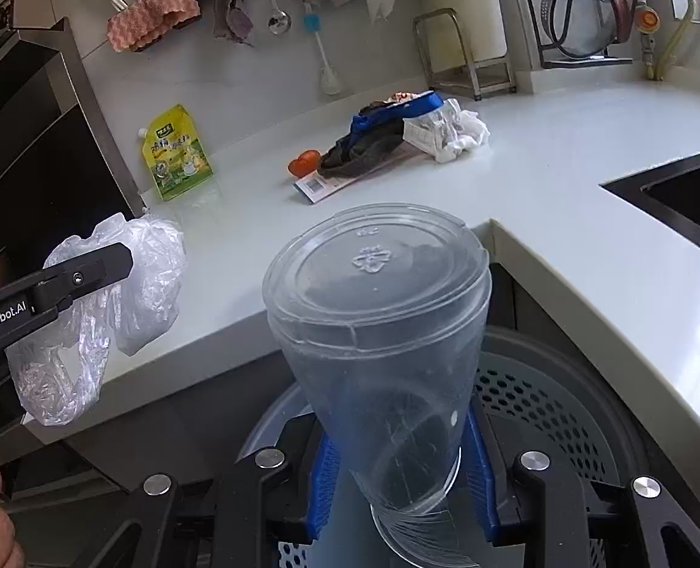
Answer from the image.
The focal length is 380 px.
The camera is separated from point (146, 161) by 68 cm.
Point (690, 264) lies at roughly 14 cm from the camera.
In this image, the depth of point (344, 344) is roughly 7 cm.
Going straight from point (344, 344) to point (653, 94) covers 65 cm.
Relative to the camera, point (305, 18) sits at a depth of 60 cm.
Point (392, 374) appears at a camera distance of 7 cm.
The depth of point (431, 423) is 8 cm.
